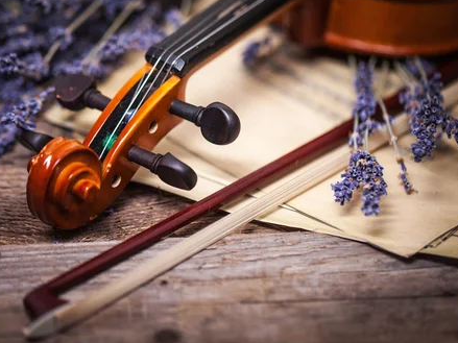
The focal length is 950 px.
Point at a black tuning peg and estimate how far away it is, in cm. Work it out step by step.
Position in the image: (165, 168)
Opposite edges: (128, 150), (196, 181)
Size in pixels = sqrt((196 - 128)**2 + (181 - 150)**2) = 75 px
Physical size ~ 3.6 cm
Depth = focal length * physical size / size in pixels = 950 * 3.6 / 75 = 45.6 cm
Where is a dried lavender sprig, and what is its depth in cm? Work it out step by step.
Position in the image: (393, 136)
Opposite edges: (385, 62), (407, 193)
Size in pixels = sqrt((407 - 385)**2 + (193 - 62)**2) = 133 px
Physical size ~ 7.0 cm
Depth = focal length * physical size / size in pixels = 950 * 7.0 / 133 = 50.0 cm
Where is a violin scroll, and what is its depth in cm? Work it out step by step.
Position in the image: (65, 184)
Opposite edges: (62, 137), (67, 228)
Size in pixels = sqrt((67 - 62)**2 + (228 - 137)**2) = 91 px
Physical size ~ 4.3 cm
Depth = focal length * physical size / size in pixels = 950 * 4.3 / 91 = 44.9 cm
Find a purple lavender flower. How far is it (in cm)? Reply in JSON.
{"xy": [437, 123], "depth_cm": 49.1}
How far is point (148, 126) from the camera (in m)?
0.484
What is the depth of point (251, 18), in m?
0.539
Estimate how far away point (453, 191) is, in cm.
50.7
